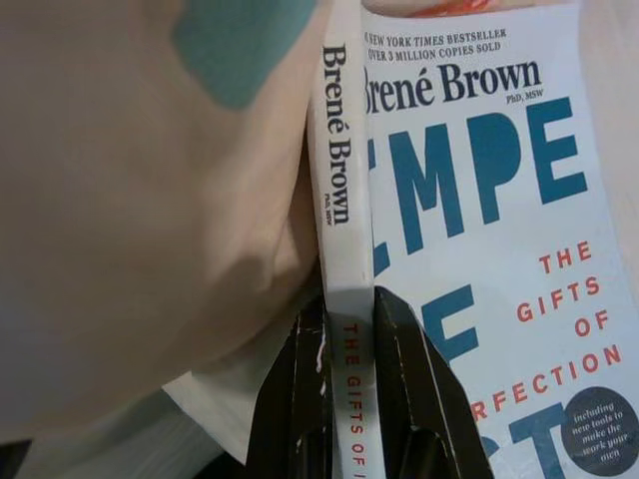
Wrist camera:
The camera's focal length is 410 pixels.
Relative to the camera, pixel (405, 184) sits at a depth of 121 millimetres.
Ranking pixel (188, 308) and pixel (567, 389) by depth, the farther comes out as pixel (567, 389).
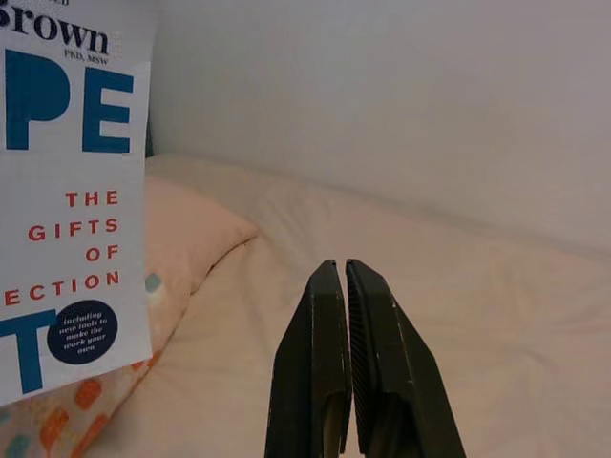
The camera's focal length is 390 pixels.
Relative to the camera, pixel (215, 22) sits at a depth of 848 millimetres.
Ranking pixel (368, 287) and pixel (16, 154) by depth, the farther comes out as pixel (16, 154).
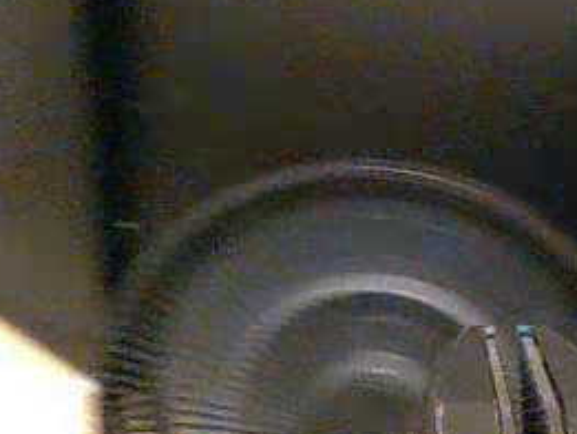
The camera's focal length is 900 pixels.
Relative to the camera, pixel (129, 198) sits at a depth of 956 millimetres.
Ranking pixel (173, 393) and pixel (43, 238) by depth, the farther comes out as pixel (43, 238).
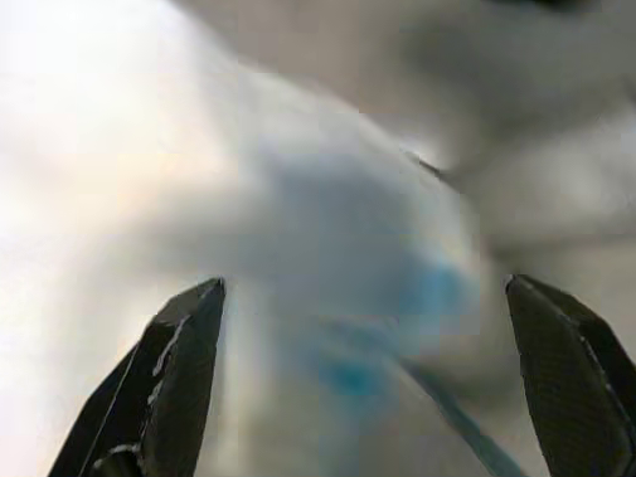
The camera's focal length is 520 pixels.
Relative to the camera, pixel (620, 384) sits at a depth of 76 millimetres.
